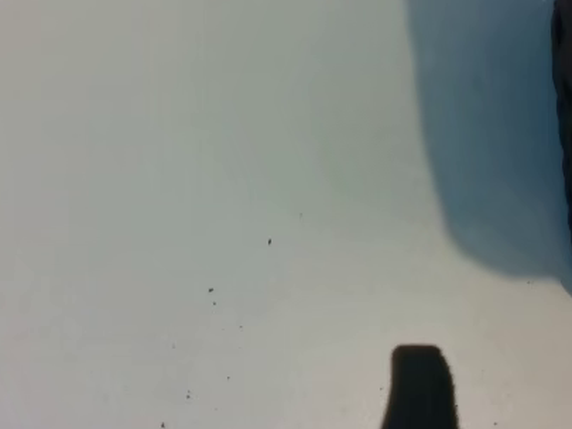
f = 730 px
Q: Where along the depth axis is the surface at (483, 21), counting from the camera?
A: 0.276 meters
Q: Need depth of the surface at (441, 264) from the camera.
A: 0.287 meters
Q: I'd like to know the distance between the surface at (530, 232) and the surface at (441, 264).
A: 0.038 meters
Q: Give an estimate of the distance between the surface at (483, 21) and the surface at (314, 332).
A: 0.137 meters
